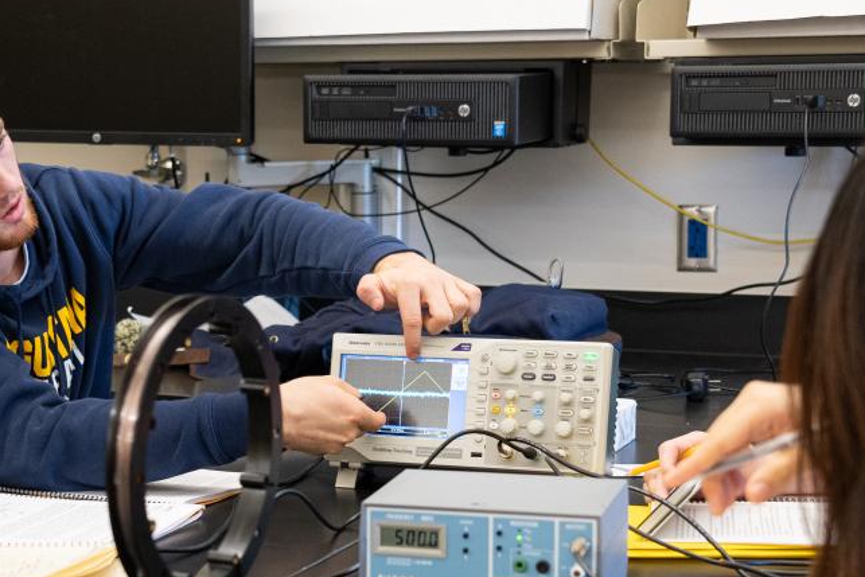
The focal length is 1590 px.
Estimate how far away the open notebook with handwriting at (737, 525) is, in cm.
169.4
